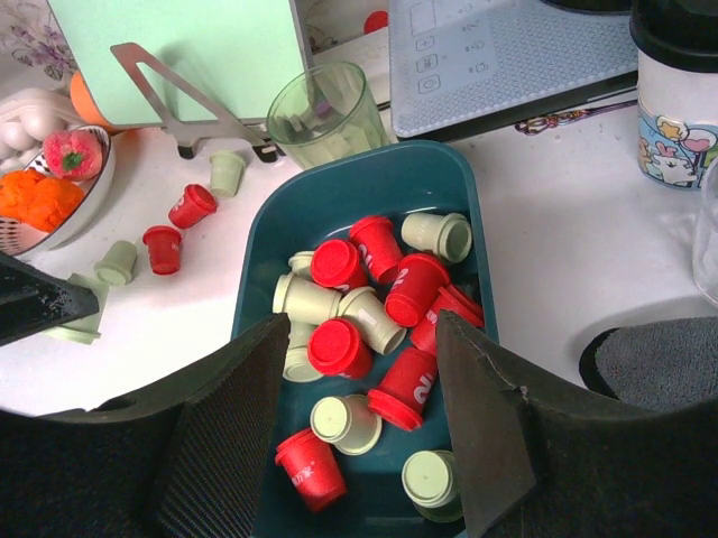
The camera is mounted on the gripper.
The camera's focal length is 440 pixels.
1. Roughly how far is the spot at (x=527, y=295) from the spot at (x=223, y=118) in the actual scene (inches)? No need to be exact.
13 inches
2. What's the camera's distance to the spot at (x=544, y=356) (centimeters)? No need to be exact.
26 centimeters
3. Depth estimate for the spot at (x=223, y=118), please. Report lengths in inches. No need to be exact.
17 inches
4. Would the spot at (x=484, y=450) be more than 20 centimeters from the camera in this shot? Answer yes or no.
no
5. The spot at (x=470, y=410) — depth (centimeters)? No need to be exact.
10 centimeters
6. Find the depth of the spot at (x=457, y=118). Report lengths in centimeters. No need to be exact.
31 centimeters
